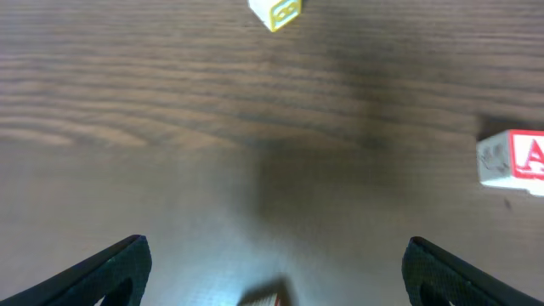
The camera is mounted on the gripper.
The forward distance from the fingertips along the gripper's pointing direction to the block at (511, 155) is 7.1 centimetres.
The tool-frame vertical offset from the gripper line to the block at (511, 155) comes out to 0.1 centimetres up.
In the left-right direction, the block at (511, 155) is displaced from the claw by 13.8 centimetres right.
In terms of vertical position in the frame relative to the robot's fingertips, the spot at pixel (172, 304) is further down.
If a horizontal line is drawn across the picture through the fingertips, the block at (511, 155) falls above it.
